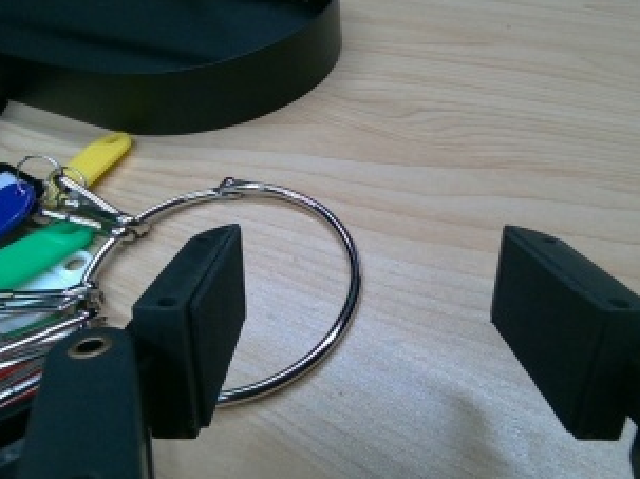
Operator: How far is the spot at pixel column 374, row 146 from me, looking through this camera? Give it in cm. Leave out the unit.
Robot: 19.0
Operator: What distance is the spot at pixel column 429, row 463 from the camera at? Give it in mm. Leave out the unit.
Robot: 109
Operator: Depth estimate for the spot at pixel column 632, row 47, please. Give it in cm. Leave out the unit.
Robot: 22.6
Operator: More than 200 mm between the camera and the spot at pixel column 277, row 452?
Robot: no
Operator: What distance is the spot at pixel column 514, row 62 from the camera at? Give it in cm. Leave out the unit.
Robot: 22.5
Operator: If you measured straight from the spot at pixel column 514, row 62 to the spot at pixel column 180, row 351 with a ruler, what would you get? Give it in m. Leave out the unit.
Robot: 0.222
